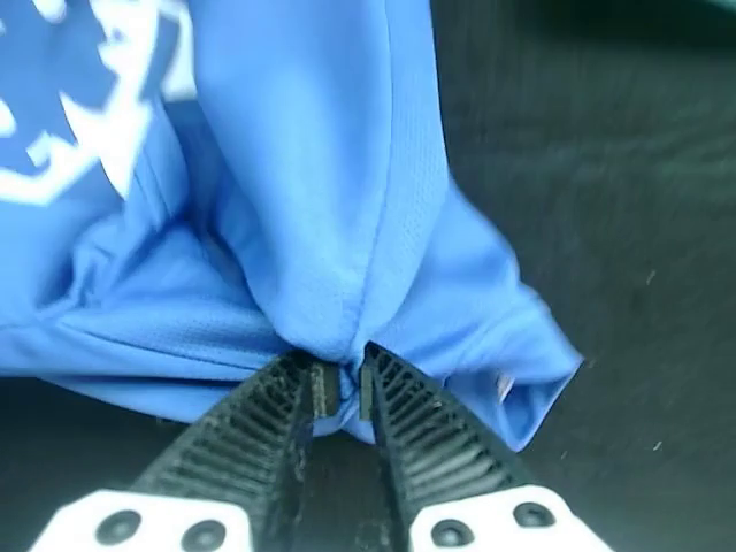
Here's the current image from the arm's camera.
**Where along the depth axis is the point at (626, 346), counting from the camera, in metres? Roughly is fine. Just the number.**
0.19

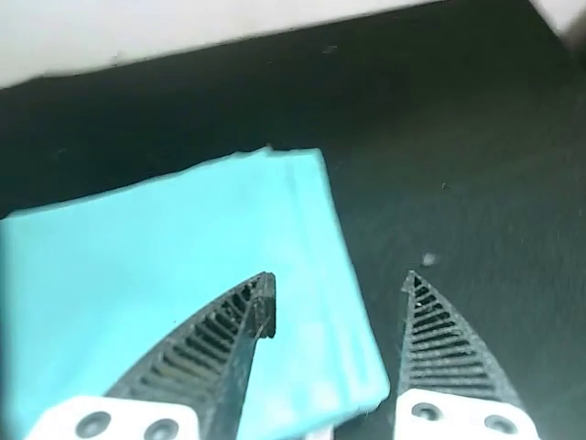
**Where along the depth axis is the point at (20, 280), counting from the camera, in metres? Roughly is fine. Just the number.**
0.21

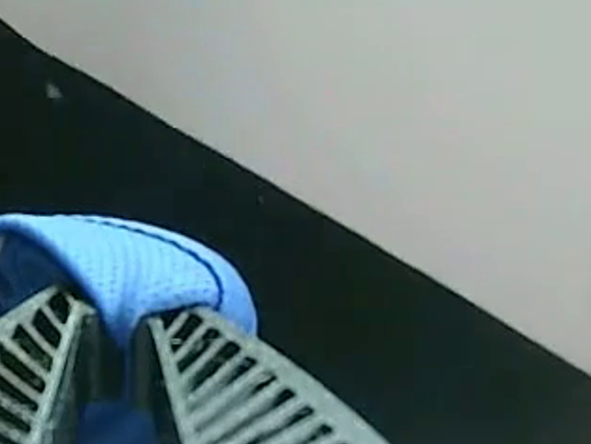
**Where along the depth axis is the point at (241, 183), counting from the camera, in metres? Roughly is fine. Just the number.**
0.44

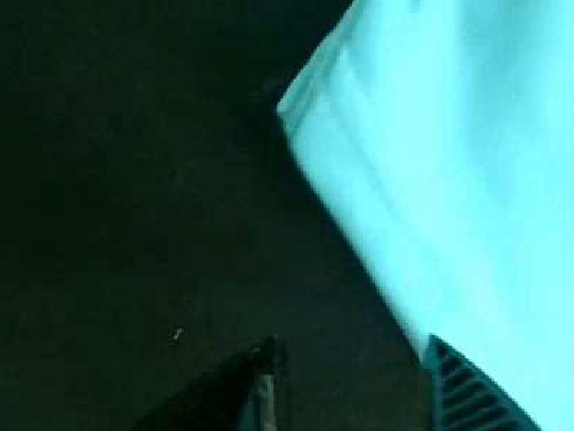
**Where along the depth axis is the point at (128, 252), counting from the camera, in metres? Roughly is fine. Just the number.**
0.15

